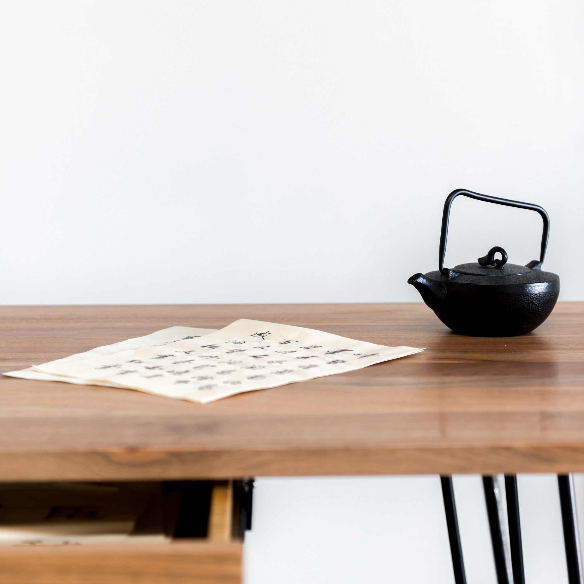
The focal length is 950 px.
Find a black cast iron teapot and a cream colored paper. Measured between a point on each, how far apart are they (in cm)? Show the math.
Black cast iron teapot: pixel (489, 285), depth ≈ 107.2 cm
Cream colored paper: pixel (231, 362), depth ≈ 98.7 cm
Gap in the image plane ≈ 29.9 cm
Depth gap = 107.2 - 98.7 = 8.5 cm
Total distance = √(gap in the image plane² + depth gap²) = √(29.9² + 8.5²) = 31.1 cm
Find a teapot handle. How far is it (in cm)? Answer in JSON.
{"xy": [488, 200], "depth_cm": 110.2}
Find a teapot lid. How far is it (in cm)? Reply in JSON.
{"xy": [491, 265], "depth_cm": 112.2}
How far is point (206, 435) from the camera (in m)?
0.801
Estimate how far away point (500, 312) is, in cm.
108.2
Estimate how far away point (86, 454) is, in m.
0.778
